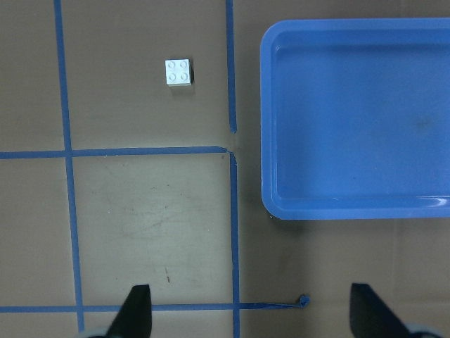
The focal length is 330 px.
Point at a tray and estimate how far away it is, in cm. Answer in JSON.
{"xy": [355, 89], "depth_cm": 46.3}
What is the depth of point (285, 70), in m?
0.46
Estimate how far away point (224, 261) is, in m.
0.49
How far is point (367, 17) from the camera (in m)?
0.45
